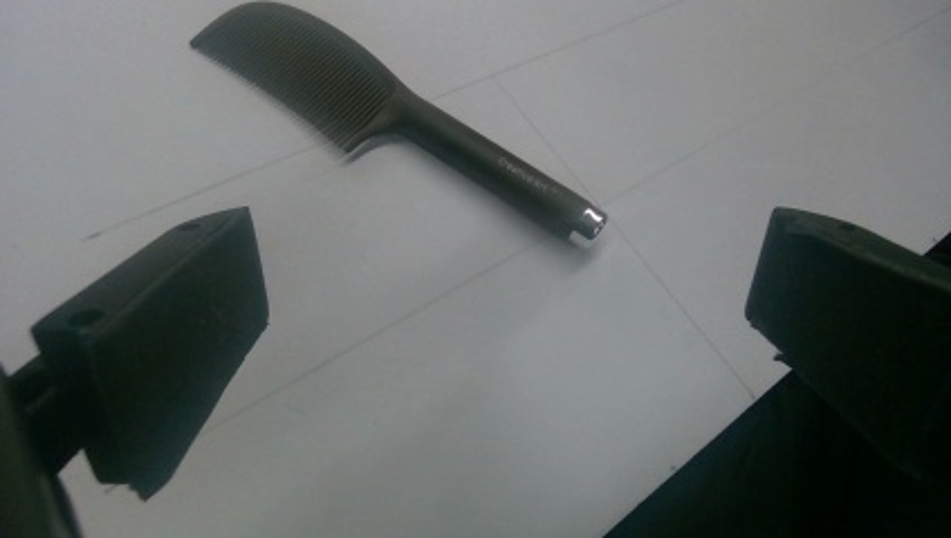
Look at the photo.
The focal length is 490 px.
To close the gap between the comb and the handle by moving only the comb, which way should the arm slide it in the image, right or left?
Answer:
right
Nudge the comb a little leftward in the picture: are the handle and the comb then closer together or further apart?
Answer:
further apart
